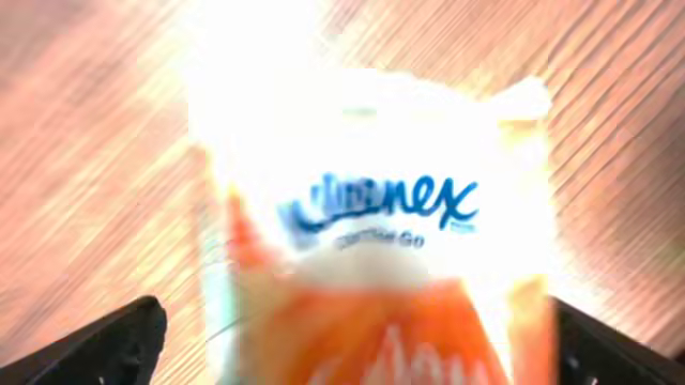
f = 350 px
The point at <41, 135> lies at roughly 6.0in from the camera.
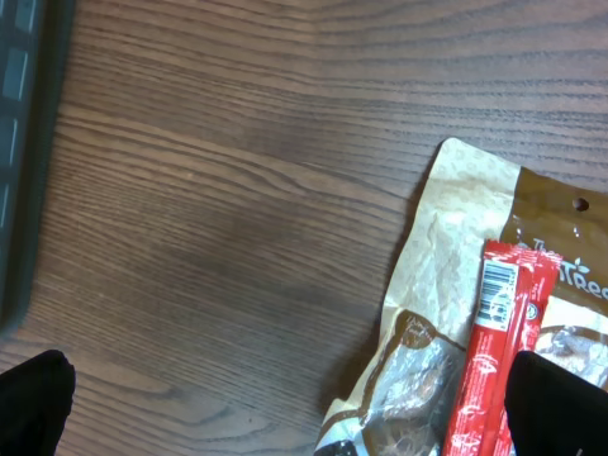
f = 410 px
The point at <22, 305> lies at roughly 10.9in from the camera.
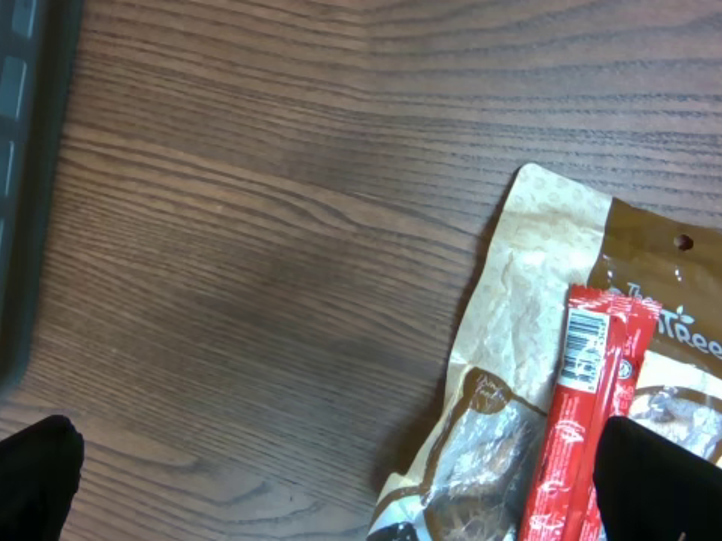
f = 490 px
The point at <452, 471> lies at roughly 9.2in from the camera.
